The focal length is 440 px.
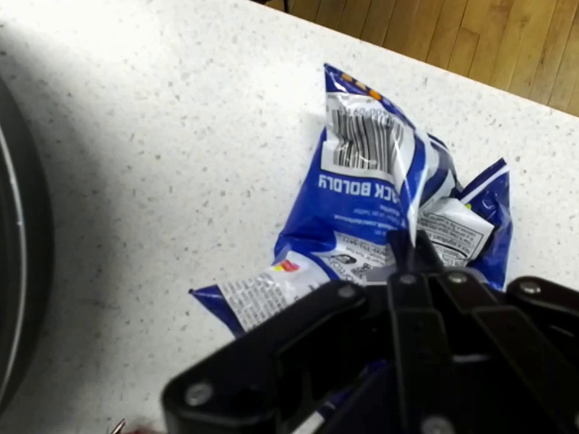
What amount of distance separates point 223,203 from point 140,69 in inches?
2.88

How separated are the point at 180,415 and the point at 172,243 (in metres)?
0.143

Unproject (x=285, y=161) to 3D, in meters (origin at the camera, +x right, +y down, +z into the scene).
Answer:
(-0.002, -0.028, 0.219)

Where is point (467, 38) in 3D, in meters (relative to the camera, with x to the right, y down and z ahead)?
(0.465, -0.466, 1.108)

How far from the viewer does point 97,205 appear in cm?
21.6

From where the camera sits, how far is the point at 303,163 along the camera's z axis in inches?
8.65

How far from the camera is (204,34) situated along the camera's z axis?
0.699ft

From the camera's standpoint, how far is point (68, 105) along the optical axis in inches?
8.36

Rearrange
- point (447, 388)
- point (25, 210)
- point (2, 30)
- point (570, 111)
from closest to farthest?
point (447, 388) < point (25, 210) < point (2, 30) < point (570, 111)

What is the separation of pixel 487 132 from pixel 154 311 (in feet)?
0.630

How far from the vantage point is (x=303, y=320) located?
0.107m

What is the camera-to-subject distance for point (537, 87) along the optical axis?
1.125 meters

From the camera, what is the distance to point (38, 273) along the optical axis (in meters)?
0.171

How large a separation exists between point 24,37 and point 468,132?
0.710 ft

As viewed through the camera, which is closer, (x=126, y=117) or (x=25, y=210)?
(x=25, y=210)

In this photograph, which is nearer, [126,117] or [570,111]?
[126,117]

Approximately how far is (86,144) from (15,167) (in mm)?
60

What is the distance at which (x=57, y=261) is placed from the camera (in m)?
0.217

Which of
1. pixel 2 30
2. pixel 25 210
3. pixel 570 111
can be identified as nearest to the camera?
pixel 25 210

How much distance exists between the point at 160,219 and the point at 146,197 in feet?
0.040

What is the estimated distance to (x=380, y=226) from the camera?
0.553 ft

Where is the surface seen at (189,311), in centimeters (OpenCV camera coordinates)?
(-4.9, 4.6, 22.2)

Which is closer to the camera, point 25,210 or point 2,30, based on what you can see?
point 25,210
